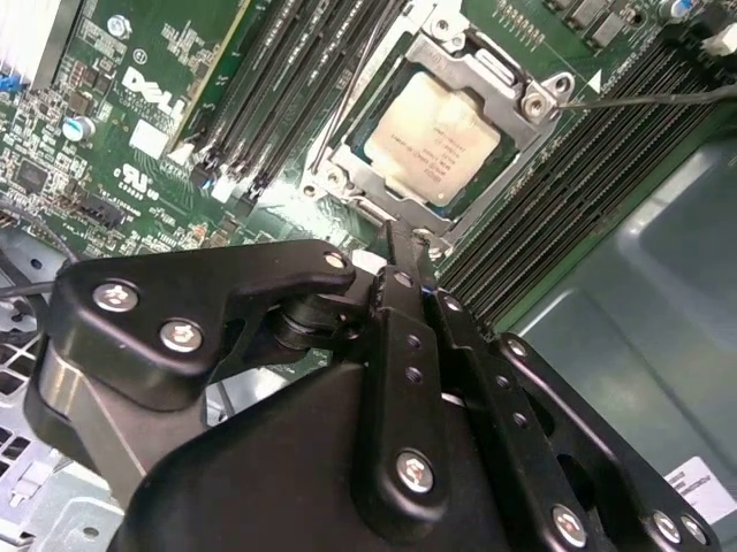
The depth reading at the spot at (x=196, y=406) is 71 mm.
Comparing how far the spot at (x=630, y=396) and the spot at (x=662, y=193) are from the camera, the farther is the spot at (x=662, y=193).
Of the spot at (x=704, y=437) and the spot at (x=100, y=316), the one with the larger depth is the spot at (x=704, y=437).
